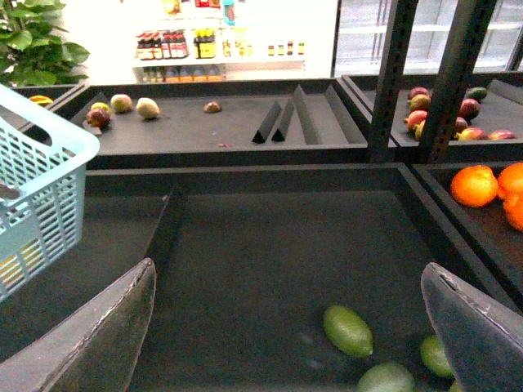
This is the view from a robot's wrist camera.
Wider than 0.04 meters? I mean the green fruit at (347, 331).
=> yes
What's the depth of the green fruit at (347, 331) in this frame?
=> 0.477 meters
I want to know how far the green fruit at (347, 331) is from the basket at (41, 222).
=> 0.439 meters
